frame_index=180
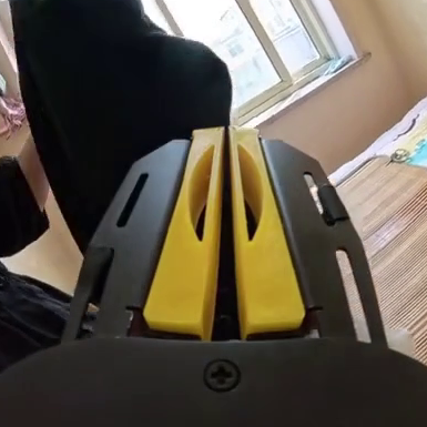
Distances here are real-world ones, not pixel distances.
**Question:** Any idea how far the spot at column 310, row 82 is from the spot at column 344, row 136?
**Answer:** about 0.5 metres

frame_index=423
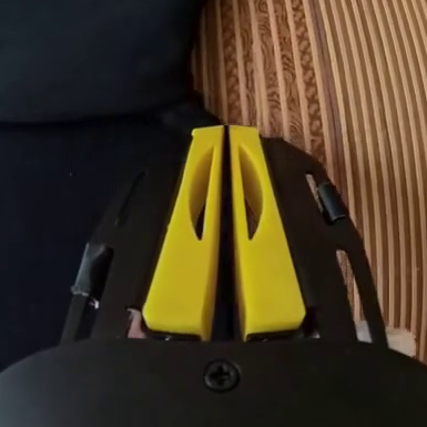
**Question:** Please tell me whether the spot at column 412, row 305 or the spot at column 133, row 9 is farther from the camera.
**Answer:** the spot at column 412, row 305

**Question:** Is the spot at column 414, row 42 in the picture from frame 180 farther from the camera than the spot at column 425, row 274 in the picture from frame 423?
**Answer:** yes

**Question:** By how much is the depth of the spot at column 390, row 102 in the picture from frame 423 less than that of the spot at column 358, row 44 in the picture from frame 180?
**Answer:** 1.6 metres

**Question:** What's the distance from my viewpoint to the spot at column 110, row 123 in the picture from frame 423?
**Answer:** about 0.2 metres

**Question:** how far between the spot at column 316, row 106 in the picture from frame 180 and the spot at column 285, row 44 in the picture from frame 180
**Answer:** about 0.6 metres

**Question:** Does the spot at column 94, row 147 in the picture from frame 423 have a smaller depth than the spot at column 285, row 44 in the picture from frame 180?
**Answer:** yes

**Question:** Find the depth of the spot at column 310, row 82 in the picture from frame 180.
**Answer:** about 2.0 metres

